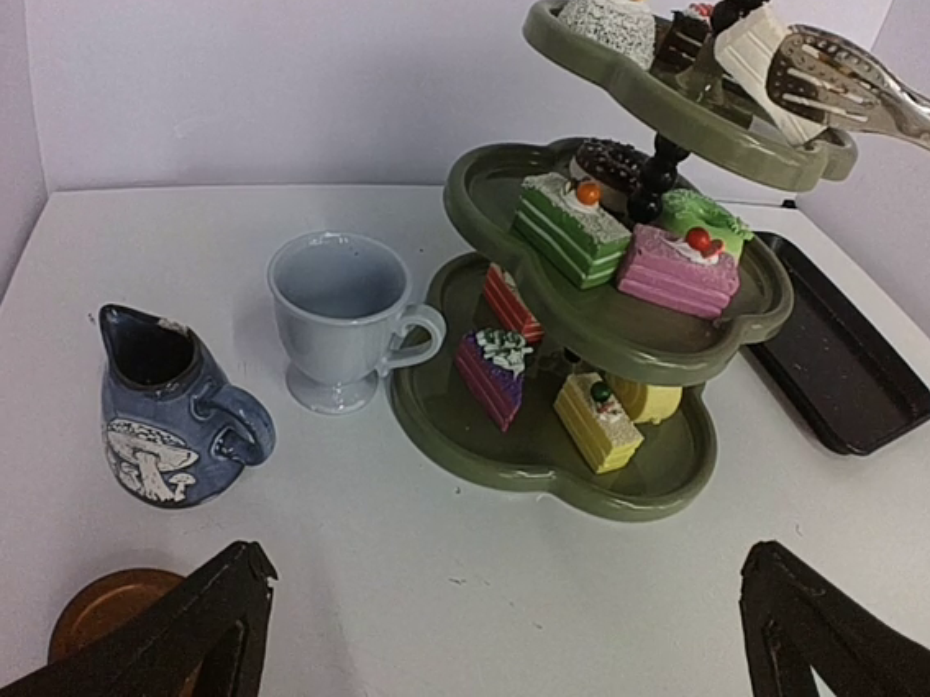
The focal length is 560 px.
The lateral shift required before the jaws line up with the top tier at 756,151 is 10.1 centimeters right.
Lining my fingers up with the white cup at 340,286 takes a sideways move of 11.1 centimeters left.
